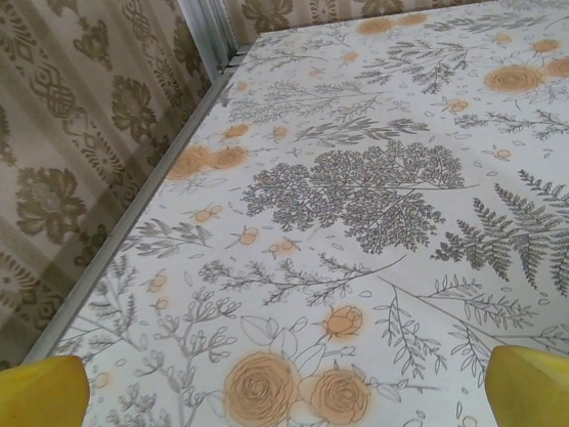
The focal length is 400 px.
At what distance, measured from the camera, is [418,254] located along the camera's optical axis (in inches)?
9.21

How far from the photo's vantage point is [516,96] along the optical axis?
1.016 ft

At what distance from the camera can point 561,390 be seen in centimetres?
6.9

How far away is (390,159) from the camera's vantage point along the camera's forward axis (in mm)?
296

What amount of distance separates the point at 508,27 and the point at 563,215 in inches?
9.46

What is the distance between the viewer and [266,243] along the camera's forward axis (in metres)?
0.269

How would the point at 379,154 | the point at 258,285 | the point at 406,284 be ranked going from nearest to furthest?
the point at 406,284, the point at 258,285, the point at 379,154

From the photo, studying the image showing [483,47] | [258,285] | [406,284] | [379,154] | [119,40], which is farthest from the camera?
[119,40]

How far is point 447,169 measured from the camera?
10.81 inches

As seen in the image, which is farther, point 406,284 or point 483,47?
point 483,47

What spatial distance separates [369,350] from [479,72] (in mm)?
266

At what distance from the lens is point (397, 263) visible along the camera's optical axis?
0.763ft

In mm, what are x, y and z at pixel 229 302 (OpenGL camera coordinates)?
(-34, -55, -243)

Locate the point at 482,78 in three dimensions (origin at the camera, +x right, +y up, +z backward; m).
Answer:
(0.165, 0.112, -0.336)

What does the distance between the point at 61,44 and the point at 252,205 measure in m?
0.224

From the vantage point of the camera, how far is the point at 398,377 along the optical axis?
7.43 inches

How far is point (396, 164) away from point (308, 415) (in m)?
0.181

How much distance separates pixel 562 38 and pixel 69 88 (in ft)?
1.414

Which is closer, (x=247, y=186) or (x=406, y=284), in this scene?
(x=406, y=284)

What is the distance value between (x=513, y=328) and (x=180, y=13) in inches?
19.35

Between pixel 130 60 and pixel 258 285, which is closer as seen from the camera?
pixel 258 285

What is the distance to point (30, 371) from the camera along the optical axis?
81 mm

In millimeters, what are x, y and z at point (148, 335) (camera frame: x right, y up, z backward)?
(-83, -75, -240)
